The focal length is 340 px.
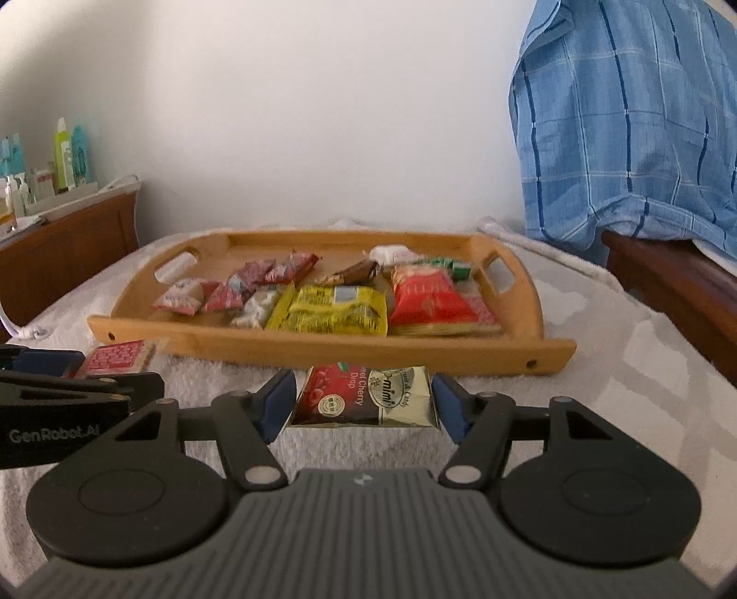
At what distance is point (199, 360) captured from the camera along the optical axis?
227mm

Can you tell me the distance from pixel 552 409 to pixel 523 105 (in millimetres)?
627

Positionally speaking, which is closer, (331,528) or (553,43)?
(331,528)

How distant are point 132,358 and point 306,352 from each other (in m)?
0.107

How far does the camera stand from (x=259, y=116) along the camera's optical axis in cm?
59.9

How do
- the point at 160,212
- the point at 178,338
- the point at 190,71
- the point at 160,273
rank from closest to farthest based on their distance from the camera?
the point at 178,338 < the point at 160,273 < the point at 190,71 < the point at 160,212

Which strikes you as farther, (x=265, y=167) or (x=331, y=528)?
(x=265, y=167)

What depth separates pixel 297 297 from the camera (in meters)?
0.263

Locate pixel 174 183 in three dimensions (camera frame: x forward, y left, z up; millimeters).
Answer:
(658, 428, 247)

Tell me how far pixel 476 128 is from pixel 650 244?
1.272ft

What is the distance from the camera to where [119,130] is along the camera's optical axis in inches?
23.54

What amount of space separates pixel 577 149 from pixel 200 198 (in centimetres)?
76.8

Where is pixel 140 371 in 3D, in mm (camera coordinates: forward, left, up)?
(145, 115, -40)

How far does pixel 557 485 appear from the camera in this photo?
0.158 ft

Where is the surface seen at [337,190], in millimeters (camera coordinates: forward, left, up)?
(662, 55, 204)

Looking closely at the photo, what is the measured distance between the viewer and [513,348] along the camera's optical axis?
195 millimetres

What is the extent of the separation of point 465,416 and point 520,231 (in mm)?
663

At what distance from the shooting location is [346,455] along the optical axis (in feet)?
0.542

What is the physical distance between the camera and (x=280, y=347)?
0.211 meters

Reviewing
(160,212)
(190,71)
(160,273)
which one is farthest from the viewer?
(160,212)

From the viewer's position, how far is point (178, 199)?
2.215 feet

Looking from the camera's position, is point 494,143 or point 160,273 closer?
point 160,273

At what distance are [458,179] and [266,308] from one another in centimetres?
51.8
